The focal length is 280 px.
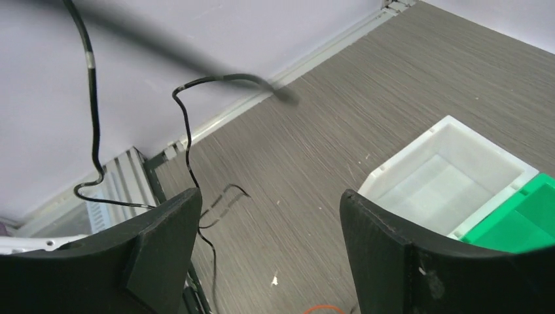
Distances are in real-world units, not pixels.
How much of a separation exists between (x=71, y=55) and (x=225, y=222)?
364 mm

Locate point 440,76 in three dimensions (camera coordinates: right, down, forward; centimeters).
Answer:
(30.7, -15.6, 51.8)

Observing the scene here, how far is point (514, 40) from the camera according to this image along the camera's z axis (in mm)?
518

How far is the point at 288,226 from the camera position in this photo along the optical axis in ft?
1.45

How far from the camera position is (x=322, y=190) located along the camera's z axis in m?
0.46

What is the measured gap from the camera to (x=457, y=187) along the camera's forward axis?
40.7cm

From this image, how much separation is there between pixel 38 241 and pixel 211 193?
256 mm

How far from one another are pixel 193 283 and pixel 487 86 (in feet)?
1.92

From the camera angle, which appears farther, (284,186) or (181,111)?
(181,111)

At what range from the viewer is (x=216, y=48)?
569 mm

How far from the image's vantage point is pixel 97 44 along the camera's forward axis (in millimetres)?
455

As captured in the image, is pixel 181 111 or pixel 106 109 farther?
pixel 181 111

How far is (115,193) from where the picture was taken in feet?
1.84

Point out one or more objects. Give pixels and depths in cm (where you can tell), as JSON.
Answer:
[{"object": "white bin", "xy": [445, 173], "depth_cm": 42.2}, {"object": "black cable", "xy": [188, 157]}]

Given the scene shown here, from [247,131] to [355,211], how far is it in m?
0.46

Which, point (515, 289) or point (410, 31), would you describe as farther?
point (410, 31)

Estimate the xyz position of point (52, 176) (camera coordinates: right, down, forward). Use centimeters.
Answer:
(-44.9, 3.3, 56.7)

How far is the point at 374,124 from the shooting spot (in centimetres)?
50.0
